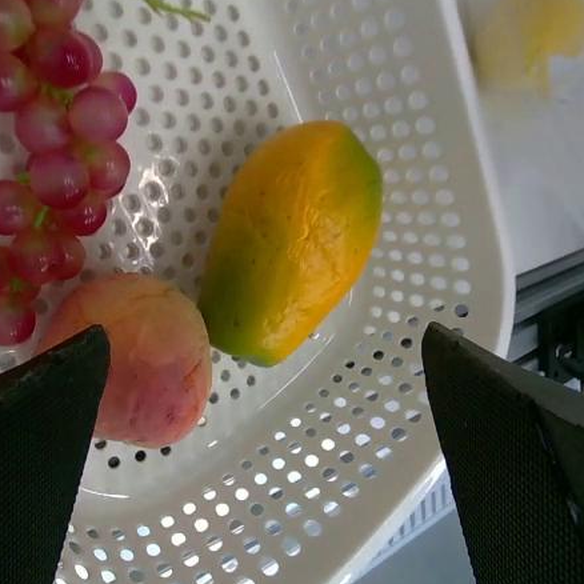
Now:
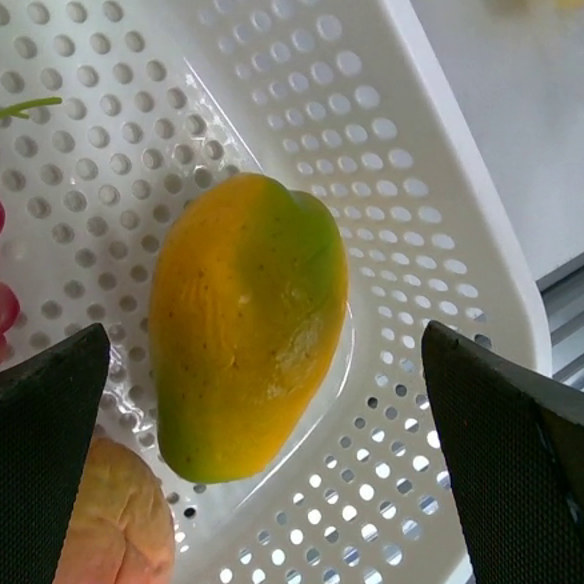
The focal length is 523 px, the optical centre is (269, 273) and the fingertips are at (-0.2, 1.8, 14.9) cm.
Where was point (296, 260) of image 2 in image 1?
[361, 180]
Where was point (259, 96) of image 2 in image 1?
[316, 74]
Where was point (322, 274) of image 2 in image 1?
[372, 197]
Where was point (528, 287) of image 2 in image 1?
[510, 273]
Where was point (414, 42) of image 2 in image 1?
[454, 36]
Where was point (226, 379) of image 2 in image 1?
[296, 249]
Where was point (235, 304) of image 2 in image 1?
[319, 192]
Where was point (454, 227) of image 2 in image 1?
[463, 208]
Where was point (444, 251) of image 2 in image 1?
[450, 228]
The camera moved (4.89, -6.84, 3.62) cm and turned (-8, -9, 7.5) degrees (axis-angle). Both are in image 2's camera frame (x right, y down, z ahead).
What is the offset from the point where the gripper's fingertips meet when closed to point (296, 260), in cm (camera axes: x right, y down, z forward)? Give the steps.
Same point in image 1: (361, 180)
Lens distortion: small
Without the rotation = (361, 180) rotated by (8, 9, -7.5) degrees = (435, 79)
Parallax in y = 79 - 260 = -181 px
Pixels from centre = 79 - 273 = -194 px
Depth = (focal length * move down - pixels from centre * move ahead) / parallax = (523 * (-6.84) - (-194) * 3.62) / (-181) = (-3577.32 - (-702.28)) / (-181) = -2875.04 / (-181) = 15.9 cm
Right of the camera = (x - centre x) * depth / focal length = (296 - 269) * 15.9 / 523 = 0.8 cm
Down from the camera = (y - centre y) * depth / focal length = (260 - 273) * 15.9 / 523 = -0.4 cm
From the fingertips = (right, down, depth) - fingertips = (0.8, -0.4, 15.9) - (-0.2, 1.8, 14.9) = (1.0, -2.2, 1.0) cm
Between the fingers? no
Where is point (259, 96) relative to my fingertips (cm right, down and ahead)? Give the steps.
Same point in image 1: (316, 74)
Lens distortion: small
Without the rotation = (316, 74) rotated by (8, 9, -7.5) degrees = (372, -32)
Parallax in y = -32 - 96 = -128 px
Pixels from centre = -32 - 273 = -305 px
Depth = (focal length * move down - pixels from centre * move ahead) / parallax = (523 * (-6.84) - (-305) * 3.62) / (-128) = (-3577.32 - (-1104.1)) / (-128) = -2473.22 / (-128) = 19.3 cm
Right of the camera = (x - centre x) * depth / focal length = (259 - 269) * 19.3 / 523 = -0.4 cm
Down from the camera = (y - centre y) * depth / focal length = (96 - 273) * 19.3 / 523 = -6.5 cm
From the fingertips = (right, down, depth) - fingertips = (-0.4, -6.5, 19.3) - (-0.2, 1.8, 14.9) = (-0.2, -8.3, 4.4) cm
Between the fingers? no
